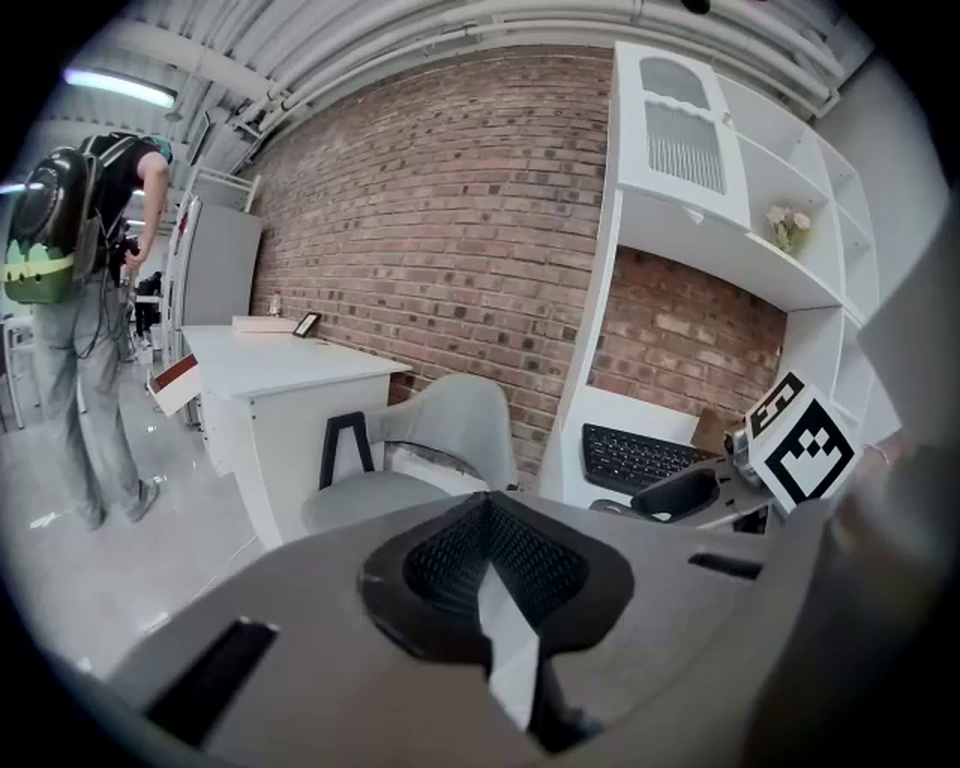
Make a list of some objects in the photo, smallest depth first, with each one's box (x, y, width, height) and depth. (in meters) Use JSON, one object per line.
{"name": "white desk", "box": [538, 386, 160, 122], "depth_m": 0.285}
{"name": "black keyboard", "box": [582, 424, 134, 72], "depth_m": 0.293}
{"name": "gray chair", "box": [302, 374, 216, 158], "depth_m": 0.689}
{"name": "black photo frame", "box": [292, 312, 29, 27], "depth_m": 0.957}

